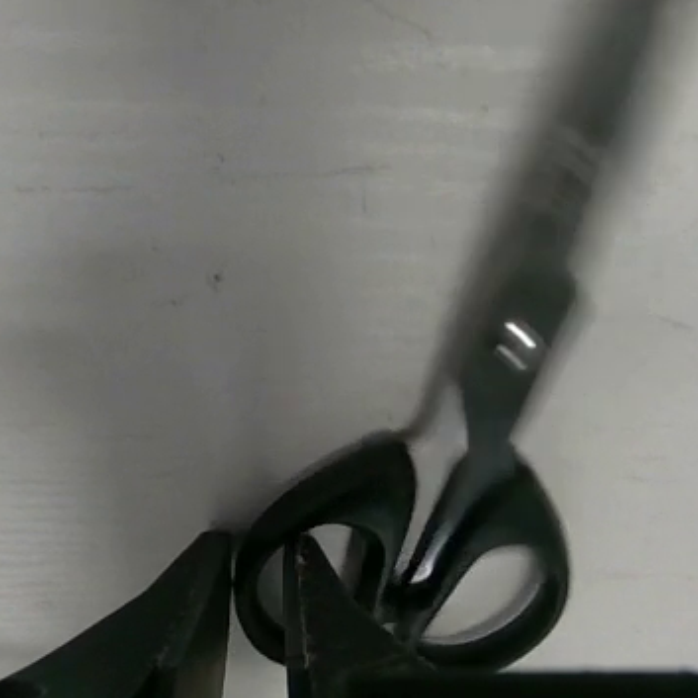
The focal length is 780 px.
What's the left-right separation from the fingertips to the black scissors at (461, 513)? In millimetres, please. right 37mm
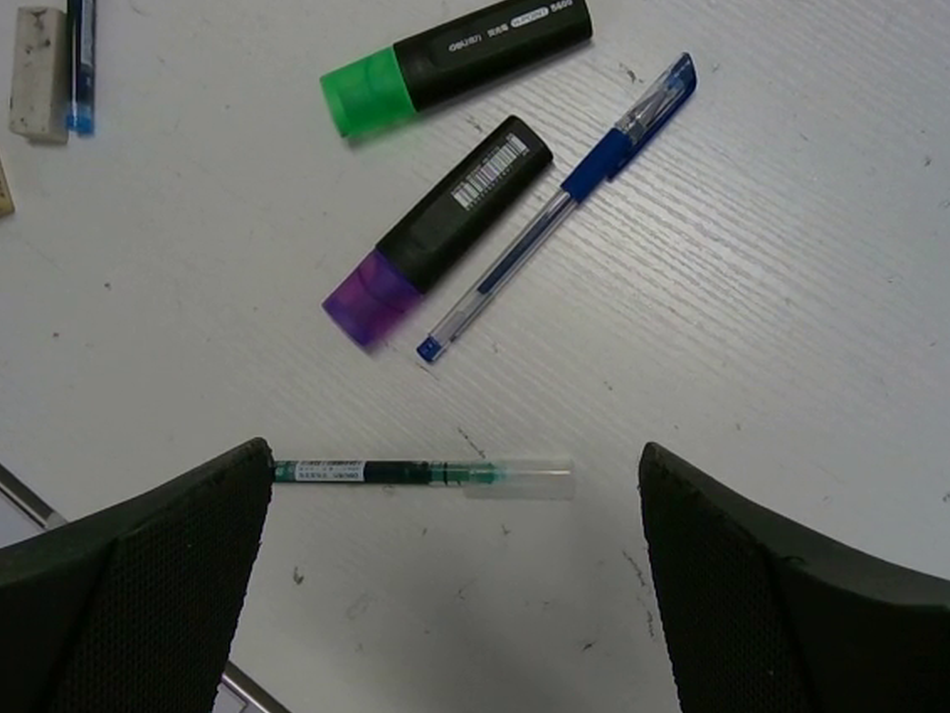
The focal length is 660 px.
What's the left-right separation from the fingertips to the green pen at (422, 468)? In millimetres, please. left 17mm
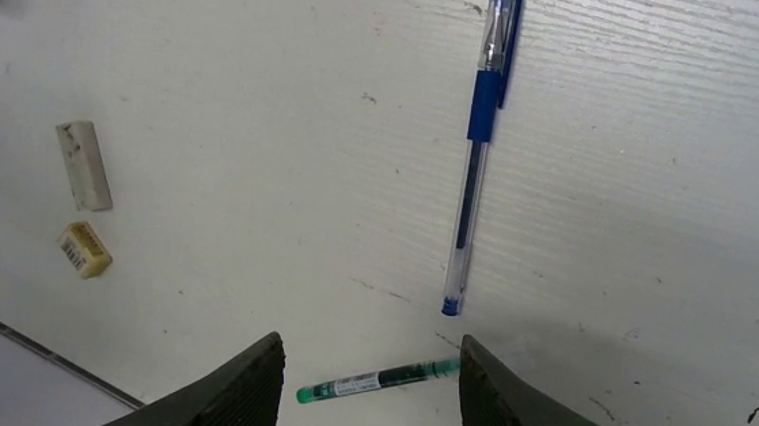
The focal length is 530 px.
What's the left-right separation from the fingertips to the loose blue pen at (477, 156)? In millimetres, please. right 43mm
